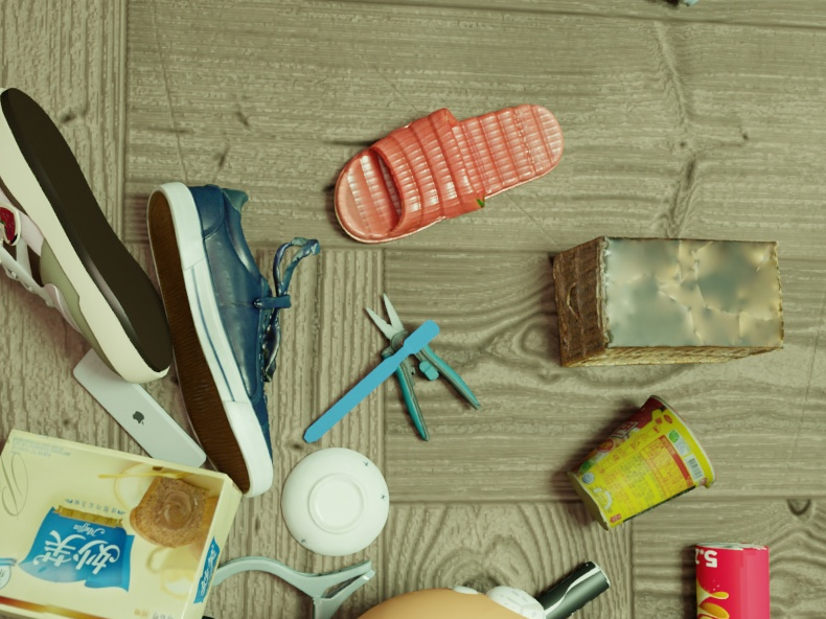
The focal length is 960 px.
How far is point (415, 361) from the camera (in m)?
0.924
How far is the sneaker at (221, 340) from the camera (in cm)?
88.4
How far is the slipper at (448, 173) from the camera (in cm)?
93.1
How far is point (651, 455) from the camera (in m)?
0.871
